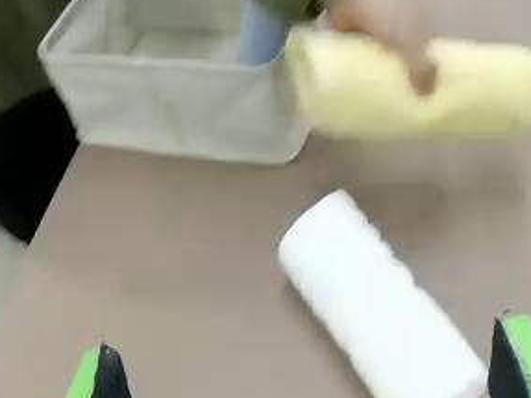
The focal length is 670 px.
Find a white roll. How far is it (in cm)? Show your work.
Pixel: (380, 308)
Opposite edges: (339, 346), (420, 288)
Span in the image = √((420 − 339)² + (346 − 288)²) = 100 px
True span ≈ 8.2 cm
Distance = focal length × true span / span in the image = 670 × 8.2 / 100 = 54.9 cm
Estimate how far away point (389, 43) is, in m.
0.543
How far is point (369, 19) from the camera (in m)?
0.542
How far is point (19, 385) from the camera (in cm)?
60.2
